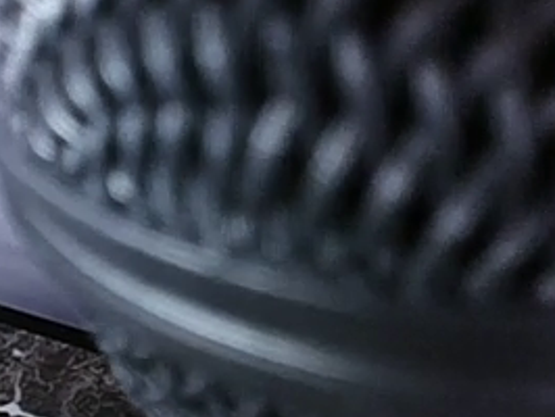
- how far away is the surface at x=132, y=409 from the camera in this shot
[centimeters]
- 54cm
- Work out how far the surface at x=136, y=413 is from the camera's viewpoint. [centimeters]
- 53cm
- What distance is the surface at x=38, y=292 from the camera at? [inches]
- 25in
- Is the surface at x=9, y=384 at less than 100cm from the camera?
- yes
